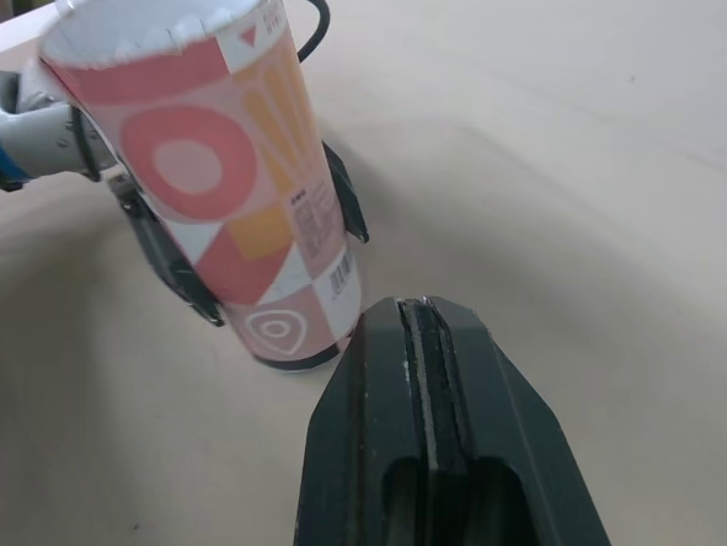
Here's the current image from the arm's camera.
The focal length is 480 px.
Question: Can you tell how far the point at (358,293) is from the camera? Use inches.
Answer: About 9.2 inches.

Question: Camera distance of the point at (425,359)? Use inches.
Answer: I'd say 2.8 inches.

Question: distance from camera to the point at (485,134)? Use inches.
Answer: 12.5 inches from the camera.

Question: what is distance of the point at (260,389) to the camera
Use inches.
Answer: Roughly 9.0 inches.

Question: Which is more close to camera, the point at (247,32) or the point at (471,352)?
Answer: It's the point at (471,352).

